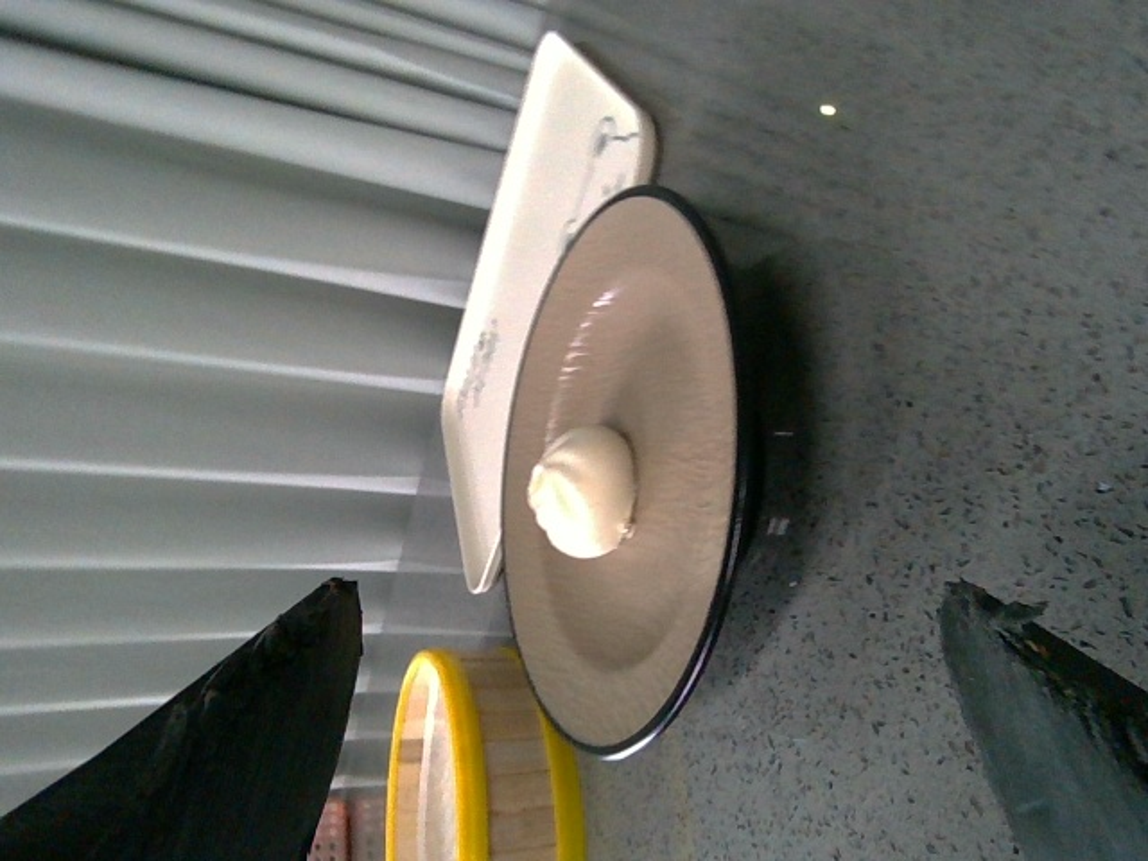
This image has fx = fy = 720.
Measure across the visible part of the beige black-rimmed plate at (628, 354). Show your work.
Actual size ≈ 20.9 cm
Edges: (589, 751), (665, 191)
Size in the image = √((665 - 589)² + (751 - 191)²) = 565 px
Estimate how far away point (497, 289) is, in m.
0.638
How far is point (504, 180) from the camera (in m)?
0.622
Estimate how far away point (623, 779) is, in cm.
34.5
